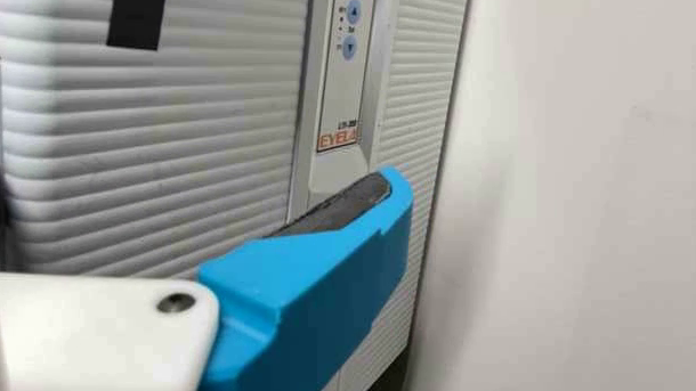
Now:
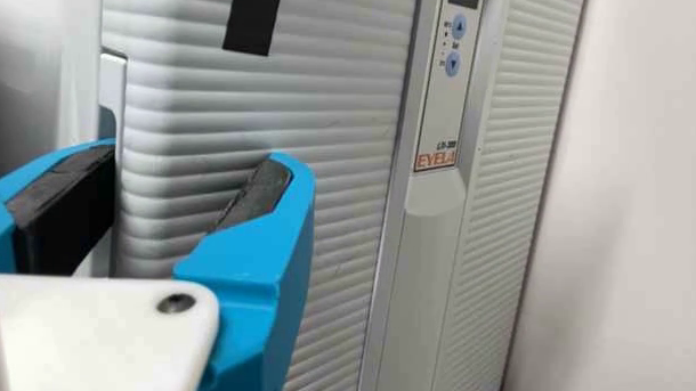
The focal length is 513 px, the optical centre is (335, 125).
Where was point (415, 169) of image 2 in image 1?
[318, 149]
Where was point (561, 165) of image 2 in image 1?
[456, 135]
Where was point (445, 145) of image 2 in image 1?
[346, 124]
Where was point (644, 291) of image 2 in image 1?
[527, 244]
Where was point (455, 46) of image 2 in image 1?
[351, 30]
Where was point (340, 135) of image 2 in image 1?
[240, 122]
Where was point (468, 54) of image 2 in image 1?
[364, 37]
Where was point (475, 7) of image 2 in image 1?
out of view
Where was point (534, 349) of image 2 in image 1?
[437, 303]
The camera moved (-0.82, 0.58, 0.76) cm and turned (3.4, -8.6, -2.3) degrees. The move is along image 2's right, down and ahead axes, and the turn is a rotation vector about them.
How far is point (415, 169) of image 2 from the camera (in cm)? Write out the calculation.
In image 1: (318, 149)
Lens distortion: small
Without the rotation = (318, 149) rotated by (-3.4, 8.6, 2.3) degrees = (394, 181)
Disparity in x = 394 - 415 = -21 px
Pixels from centre = 394 - 335 = 59 px
Depth = (focal length * move right - pixels from centre * move ahead) / disparity = (513 * (-0.82) - 59 * 0.76) / (-21) = (-420.66 - 44.84) / (-21) = -465.5 / (-21) = 22.2 cm
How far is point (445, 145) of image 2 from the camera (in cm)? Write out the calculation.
In image 1: (346, 124)
Lens distortion: small
Without the rotation = (346, 124) rotated by (-3.4, 8.6, 2.3) degrees = (423, 157)
Disparity in x = 423 - 445 = -22 px
Pixels from centre = 423 - 335 = 88 px
Depth = (focal length * move right - pixels from centre * move ahead) / disparity = (513 * (-0.82) - 88 * 0.76) / (-22) = (-420.66 - 66.88) / (-22) = -487.54 / (-22) = 22.2 cm
